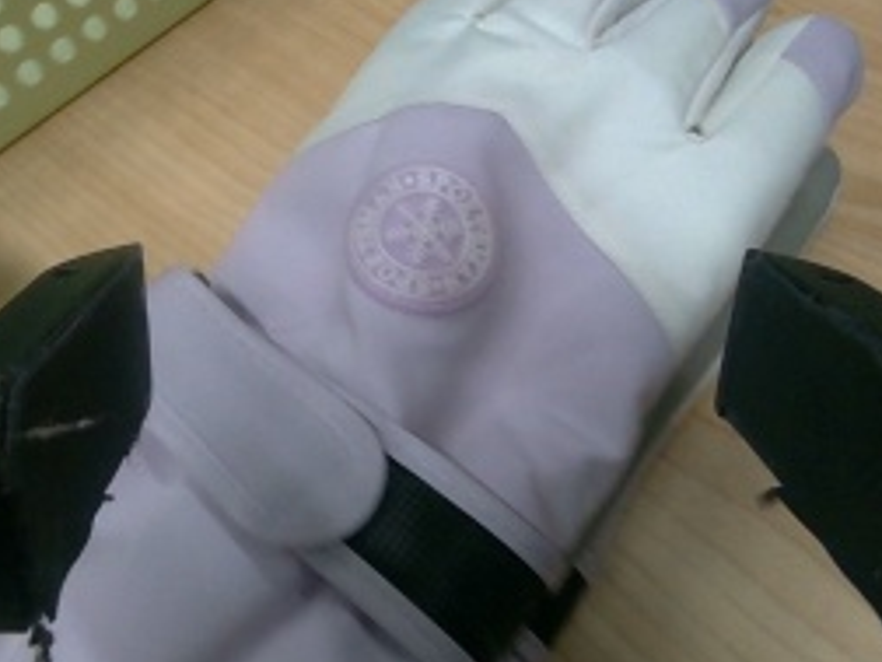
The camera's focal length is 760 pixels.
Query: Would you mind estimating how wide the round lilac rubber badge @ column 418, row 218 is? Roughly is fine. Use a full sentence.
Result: Width-wise, the round lilac rubber badge @ column 418, row 218 comes in at 26 millimeters.
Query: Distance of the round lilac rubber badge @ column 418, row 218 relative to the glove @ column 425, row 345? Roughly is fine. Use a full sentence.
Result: From the glove @ column 425, row 345 to the round lilac rubber badge @ column 418, row 218 it is 24 millimeters.
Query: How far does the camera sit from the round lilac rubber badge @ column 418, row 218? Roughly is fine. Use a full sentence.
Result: The round lilac rubber badge @ column 418, row 218 lies at roughly 141 millimeters from the camera.
